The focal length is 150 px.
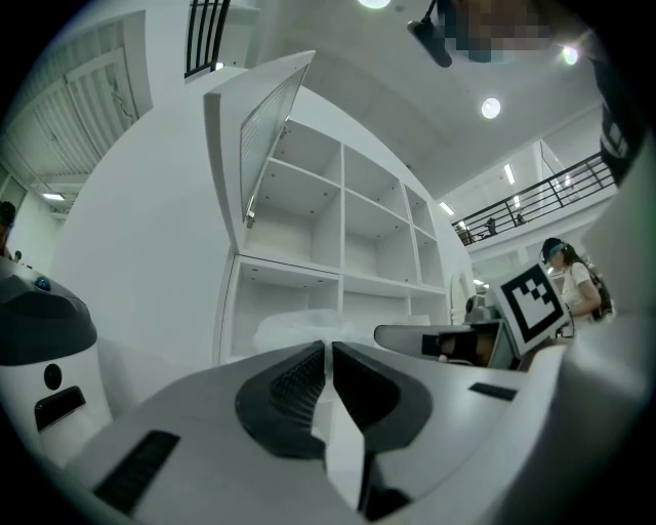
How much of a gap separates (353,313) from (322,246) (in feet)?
1.190

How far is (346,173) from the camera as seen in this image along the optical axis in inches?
32.49

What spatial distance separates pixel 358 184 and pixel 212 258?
872 mm

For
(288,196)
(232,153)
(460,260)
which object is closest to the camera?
(232,153)

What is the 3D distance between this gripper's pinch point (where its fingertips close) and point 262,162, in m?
0.430

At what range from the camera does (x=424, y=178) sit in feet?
15.568

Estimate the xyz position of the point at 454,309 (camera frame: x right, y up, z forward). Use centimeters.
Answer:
(122.7, -44.3, 121.9)

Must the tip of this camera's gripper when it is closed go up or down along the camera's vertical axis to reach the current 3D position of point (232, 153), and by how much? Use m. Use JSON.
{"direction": "up", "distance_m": 0.164}

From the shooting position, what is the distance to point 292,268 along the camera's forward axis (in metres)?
0.377

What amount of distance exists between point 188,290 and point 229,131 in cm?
58.8

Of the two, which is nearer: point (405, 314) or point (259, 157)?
point (259, 157)

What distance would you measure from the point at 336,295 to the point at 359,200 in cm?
40.3

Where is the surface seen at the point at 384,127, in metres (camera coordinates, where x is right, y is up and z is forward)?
(1.708, 4.056, 3.584)

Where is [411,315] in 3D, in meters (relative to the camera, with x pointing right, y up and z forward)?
(0.548, -0.340, 0.911)

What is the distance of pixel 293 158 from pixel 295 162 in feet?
0.097

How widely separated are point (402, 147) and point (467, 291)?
4.910m

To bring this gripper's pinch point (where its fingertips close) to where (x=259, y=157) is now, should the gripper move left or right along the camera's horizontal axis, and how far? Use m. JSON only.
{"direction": "left", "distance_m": 0.152}

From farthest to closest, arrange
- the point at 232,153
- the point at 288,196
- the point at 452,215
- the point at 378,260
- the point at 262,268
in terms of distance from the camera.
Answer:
the point at 452,215
the point at 378,260
the point at 288,196
the point at 262,268
the point at 232,153

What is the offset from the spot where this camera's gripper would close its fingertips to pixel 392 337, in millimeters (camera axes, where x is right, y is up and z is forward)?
(63, -29, 44)

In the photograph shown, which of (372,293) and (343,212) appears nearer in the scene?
(343,212)

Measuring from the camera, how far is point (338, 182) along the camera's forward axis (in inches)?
22.58

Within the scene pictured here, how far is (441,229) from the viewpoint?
1.604 metres

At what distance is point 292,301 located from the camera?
60.0cm

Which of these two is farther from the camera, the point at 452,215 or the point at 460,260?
the point at 452,215

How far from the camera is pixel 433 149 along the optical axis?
3.825 metres

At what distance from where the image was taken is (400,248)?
2.442 ft

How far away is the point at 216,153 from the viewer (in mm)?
97
